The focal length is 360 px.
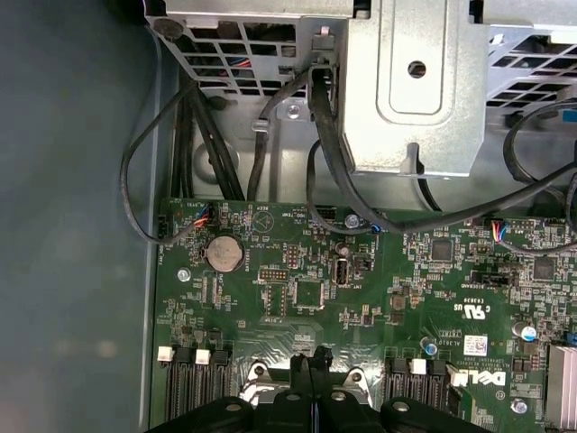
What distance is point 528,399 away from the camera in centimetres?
20.2

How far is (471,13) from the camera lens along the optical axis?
0.410 feet

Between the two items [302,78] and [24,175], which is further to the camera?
[302,78]

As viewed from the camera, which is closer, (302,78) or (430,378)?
(302,78)

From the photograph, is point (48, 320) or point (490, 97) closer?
point (48, 320)

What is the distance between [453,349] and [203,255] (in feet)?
0.498

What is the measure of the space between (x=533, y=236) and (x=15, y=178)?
0.242 metres

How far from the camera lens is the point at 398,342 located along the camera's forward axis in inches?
8.02

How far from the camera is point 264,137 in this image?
219mm

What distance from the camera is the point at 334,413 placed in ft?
0.319

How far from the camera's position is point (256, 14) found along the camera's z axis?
0.413 feet

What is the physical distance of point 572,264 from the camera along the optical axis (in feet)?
0.658

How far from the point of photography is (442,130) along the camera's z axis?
121mm

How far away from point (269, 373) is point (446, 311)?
4.24 inches

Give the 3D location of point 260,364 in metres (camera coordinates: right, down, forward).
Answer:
(-0.016, 0.082, 0.205)

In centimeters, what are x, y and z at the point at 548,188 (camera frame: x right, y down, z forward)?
(14.4, -1.8, 19.5)

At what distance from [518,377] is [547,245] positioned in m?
0.077

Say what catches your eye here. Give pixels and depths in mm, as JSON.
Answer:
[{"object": "motherboard", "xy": [361, 298], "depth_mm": 204}]
